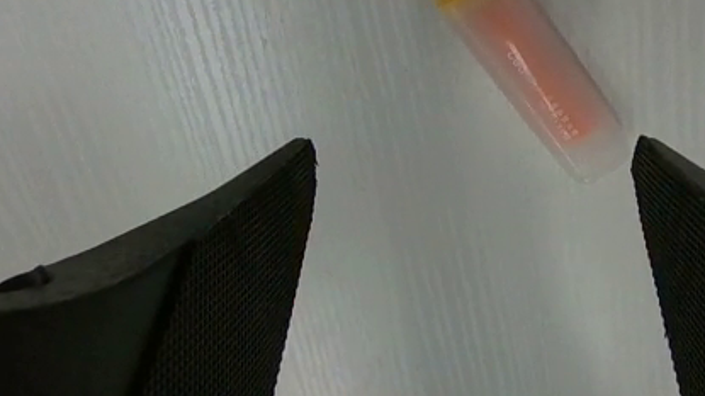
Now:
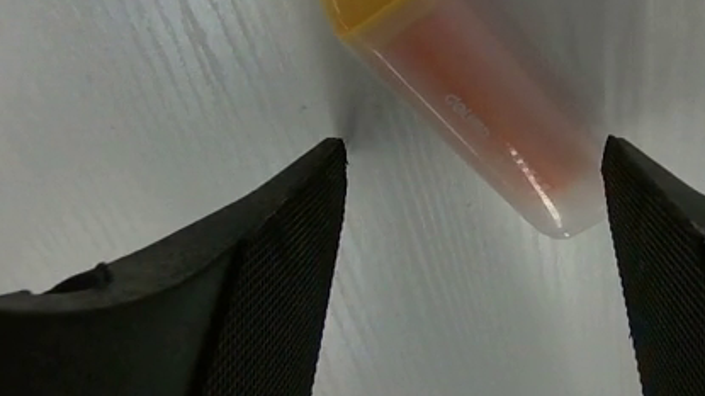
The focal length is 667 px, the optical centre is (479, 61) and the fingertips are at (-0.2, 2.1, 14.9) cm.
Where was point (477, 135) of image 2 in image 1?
[527, 86]
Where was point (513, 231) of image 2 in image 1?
[549, 179]
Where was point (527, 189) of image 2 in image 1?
[560, 135]
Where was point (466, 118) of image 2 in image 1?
[521, 71]
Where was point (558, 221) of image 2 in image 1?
[582, 165]
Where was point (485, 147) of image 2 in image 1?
[532, 96]
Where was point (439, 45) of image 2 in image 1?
[505, 16]
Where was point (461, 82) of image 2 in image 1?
[519, 45]
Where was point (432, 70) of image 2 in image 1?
[499, 33]
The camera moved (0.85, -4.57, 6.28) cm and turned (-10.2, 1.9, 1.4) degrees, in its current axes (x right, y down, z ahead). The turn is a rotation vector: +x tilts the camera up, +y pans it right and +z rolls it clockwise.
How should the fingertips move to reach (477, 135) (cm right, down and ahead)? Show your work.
Same point in image 1: (527, 86)
Lens distortion: small
Without the rotation = (527, 86) rotated by (10.2, -1.9, -1.4) degrees = (504, -34)
Shift in y = -34 - 135 = -169 px
Pixels from centre = -34 - 61 = -95 px
Depth = (focal length * move down - pixels from centre * move ahead) / shift = (667 * (-4.57) - (-95) * 6.28) / (-169) = (-3048.19 - (-596.6)) / (-169) = -2451.59 / (-169) = 14.5 cm
Right of the camera = (x - centre x) * depth / focal length = (477 - 479) * 14.5 / 667 = 0.0 cm
Down from the camera = (y - centre y) * depth / focal length = (135 - 61) * 14.5 / 667 = 1.6 cm
From the fingertips = (right, down, depth) - fingertips = (0.0, 1.6, 14.5) - (-0.2, 2.1, 14.9) = (0.2, -0.5, -0.4) cm
Would closing now pinch that exact spot? yes
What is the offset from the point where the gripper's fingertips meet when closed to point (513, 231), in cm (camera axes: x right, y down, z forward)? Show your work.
Same point in image 1: (549, 179)
Lens distortion: small
Without the rotation = (549, 179) rotated by (10.2, -1.9, -1.4) degrees = (527, 57)
Shift in y = 57 - 231 = -174 px
Pixels from centre = 57 - 61 = -4 px
Depth = (focal length * move down - pixels from centre * move ahead) / shift = (667 * (-4.57) - (-4) * 6.28) / (-174) = (-3048.19 - (-25.12)) / (-174) = -3023.07 / (-174) = 17.4 cm
Right of the camera = (x - centre x) * depth / focal length = (513 - 479) * 17.4 / 667 = 0.9 cm
Down from the camera = (y - centre y) * depth / focal length = (231 - 61) * 17.4 / 667 = 4.4 cm
From the fingertips = (right, down, depth) - fingertips = (0.9, 4.4, 17.4) - (-0.2, 2.1, 14.9) = (1.1, 2.3, 2.5) cm
Would closing now pinch that exact spot? no
